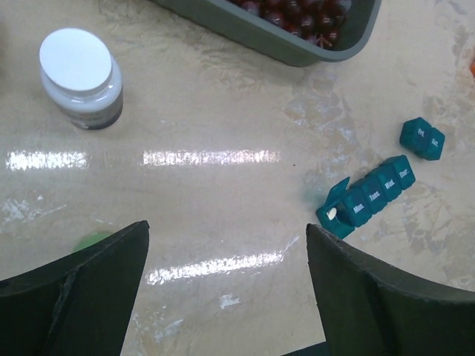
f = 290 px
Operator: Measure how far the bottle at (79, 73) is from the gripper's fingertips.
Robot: 128 mm
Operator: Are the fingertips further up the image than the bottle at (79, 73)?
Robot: no
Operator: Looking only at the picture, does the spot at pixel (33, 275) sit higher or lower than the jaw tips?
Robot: lower
